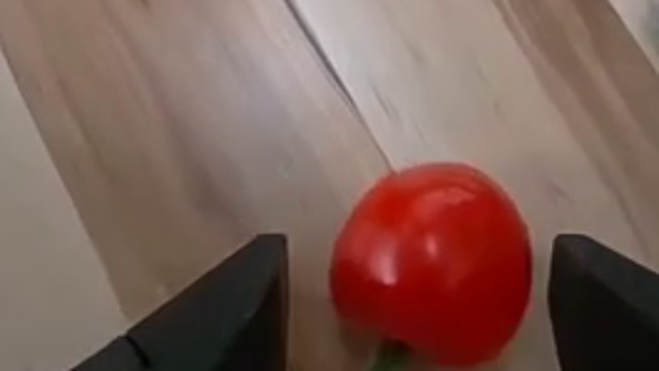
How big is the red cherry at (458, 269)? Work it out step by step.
True size ≈ 2.6 cm
Endpoints: (346, 221), (531, 300)
Size in the image = √((531 − 346)² + (300 − 221)²) = 201 px
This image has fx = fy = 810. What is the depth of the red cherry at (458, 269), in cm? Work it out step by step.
Distance from the camera = focal length × true size / size in the image = 810 × 2.6 / 201 = 10.5 cm
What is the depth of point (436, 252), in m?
0.10
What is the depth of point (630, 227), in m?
0.12
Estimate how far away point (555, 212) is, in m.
0.12
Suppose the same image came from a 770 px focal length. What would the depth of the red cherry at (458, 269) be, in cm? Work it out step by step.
Distance from the camera = focal length × true size / size in the image = 770 × 2.6 / 201 = 10.0 cm
